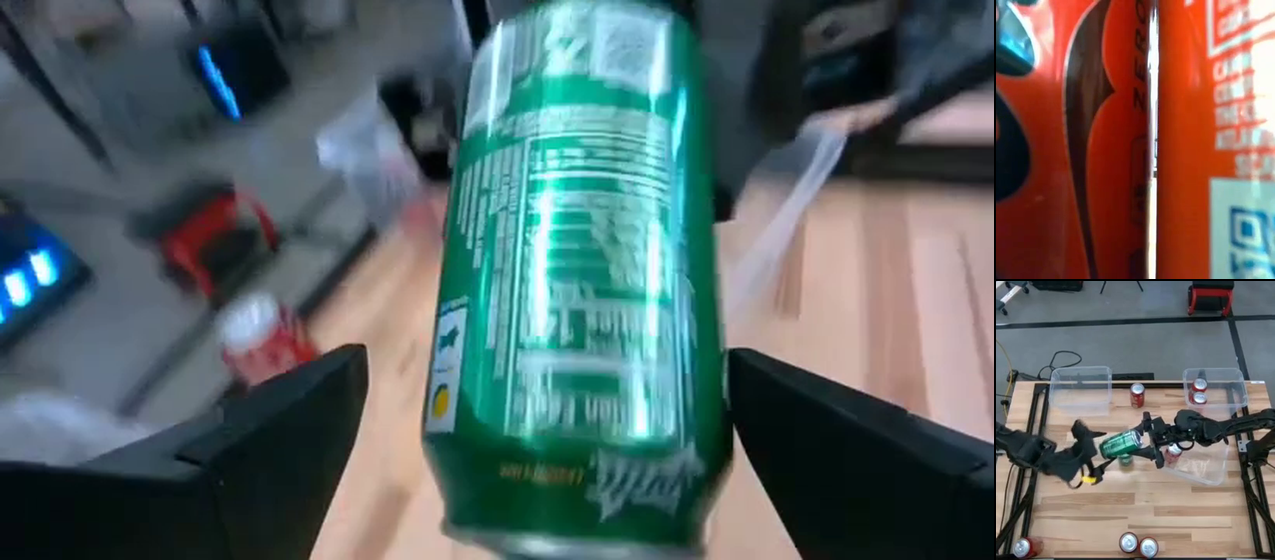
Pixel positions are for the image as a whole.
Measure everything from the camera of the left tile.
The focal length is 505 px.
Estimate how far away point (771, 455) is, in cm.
9.1
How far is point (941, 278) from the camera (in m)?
0.453
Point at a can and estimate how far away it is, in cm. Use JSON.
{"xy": [583, 281], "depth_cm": 9.0}
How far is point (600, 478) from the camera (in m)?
0.080
